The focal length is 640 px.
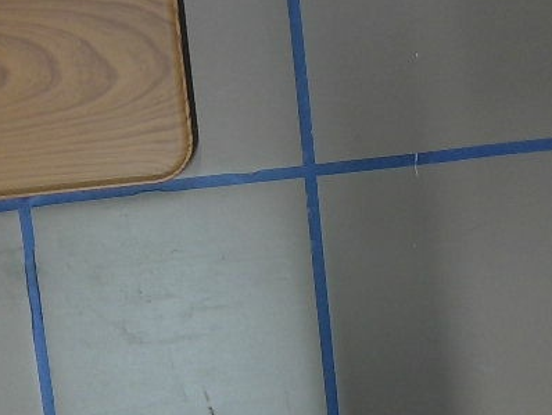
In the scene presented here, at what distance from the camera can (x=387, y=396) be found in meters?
0.538

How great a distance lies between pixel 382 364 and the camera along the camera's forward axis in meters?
0.537

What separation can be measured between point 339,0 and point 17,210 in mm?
317

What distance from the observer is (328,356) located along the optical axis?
21.14 inches

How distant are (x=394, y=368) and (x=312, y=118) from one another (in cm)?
22.0

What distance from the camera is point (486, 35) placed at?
0.530m

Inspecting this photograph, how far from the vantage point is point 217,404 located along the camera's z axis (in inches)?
21.17

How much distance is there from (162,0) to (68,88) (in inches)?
4.14

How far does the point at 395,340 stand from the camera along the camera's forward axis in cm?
53.7

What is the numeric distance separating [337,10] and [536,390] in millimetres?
356

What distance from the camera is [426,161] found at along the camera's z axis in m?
0.533

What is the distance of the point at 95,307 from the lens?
1.757ft

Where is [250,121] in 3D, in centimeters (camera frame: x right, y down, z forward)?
(-2.1, -7.1, 53.2)

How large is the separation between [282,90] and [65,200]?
7.94 inches

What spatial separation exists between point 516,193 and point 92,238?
0.353m

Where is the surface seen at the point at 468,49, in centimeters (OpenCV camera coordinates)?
(15.5, -12.8, 53.1)

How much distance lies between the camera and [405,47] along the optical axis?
1.741 feet

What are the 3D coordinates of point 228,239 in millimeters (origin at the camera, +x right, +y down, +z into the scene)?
(-40, 27, 534)
